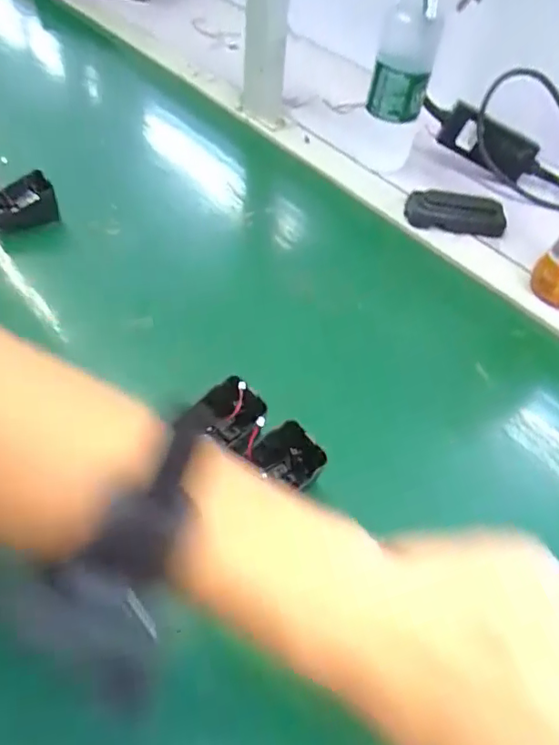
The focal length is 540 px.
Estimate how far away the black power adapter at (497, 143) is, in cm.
65.5
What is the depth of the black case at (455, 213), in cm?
59.4
